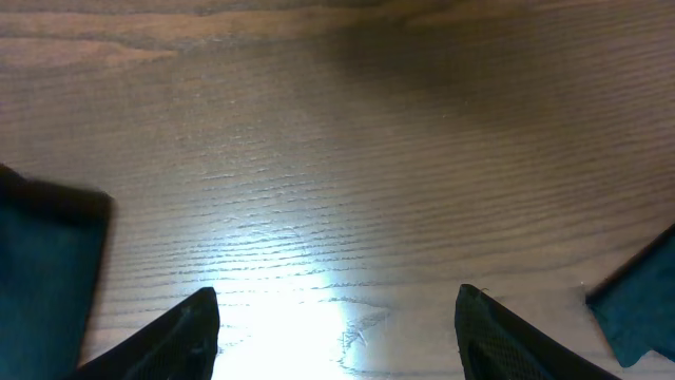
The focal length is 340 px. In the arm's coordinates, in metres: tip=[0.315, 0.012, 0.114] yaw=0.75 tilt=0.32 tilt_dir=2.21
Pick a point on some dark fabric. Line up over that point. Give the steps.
Dark fabric: at (53, 230)
Spot straight below the gripper: (328, 221)
Error right in the image ≈ -0.174 m
Error up in the image ≈ -0.006 m
Image right, in the arm's axes = (cos(yaw), sin(yaw)) = (cos(0.75), sin(0.75)) = (0.732, 0.682)
Image up, in the arm's axes = (-sin(yaw), cos(yaw)) = (-0.682, 0.732)
Move = error right × image right + error up × image up = -0.174 × (0.732, 0.682) + (-0.006) × (-0.682, 0.732) = (-0.123, -0.123) m
New position = tip + move = (0.315, 0.012) + (-0.123, -0.123) = (0.192, -0.111) m
Distance to move = √((-0.123)² + (-0.123)²) = 0.174 m
Lined up before moving (within 0.02 m)? 0.174 ≥ 0.02, so no
